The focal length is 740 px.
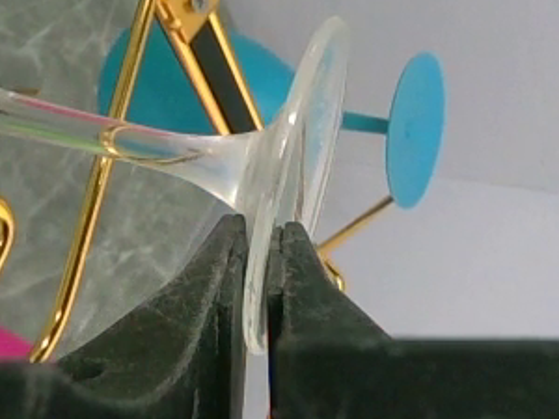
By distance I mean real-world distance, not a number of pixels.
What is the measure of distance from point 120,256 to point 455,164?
0.317m

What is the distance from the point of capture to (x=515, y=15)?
53.3 cm

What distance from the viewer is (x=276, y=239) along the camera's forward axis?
0.128 meters

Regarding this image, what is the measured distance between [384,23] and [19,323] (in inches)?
14.45

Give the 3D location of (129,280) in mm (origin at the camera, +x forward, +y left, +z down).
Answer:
(631, 127, 59)

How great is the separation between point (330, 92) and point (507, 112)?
48.2 cm

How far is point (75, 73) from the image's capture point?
53.6 centimetres

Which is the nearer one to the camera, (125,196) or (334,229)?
(125,196)

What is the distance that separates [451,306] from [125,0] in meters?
0.365

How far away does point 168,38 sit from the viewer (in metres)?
0.203

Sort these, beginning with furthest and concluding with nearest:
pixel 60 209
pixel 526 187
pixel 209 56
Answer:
pixel 526 187, pixel 60 209, pixel 209 56

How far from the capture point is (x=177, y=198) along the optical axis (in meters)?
0.667

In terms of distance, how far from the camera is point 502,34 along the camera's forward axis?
552 millimetres

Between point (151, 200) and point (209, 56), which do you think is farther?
point (151, 200)

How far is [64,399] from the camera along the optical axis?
0.113 feet

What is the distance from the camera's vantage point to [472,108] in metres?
0.626

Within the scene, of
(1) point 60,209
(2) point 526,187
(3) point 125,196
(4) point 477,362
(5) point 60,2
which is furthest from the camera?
(2) point 526,187

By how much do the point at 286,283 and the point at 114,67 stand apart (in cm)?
30.5

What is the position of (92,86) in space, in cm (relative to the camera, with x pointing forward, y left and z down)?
(55.4, 14.3, -9.4)

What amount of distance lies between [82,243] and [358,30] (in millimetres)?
476

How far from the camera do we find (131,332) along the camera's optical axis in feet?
0.291

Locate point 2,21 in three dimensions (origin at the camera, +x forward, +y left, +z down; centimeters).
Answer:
(47.6, 18.3, -12.4)

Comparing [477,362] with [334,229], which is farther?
[334,229]
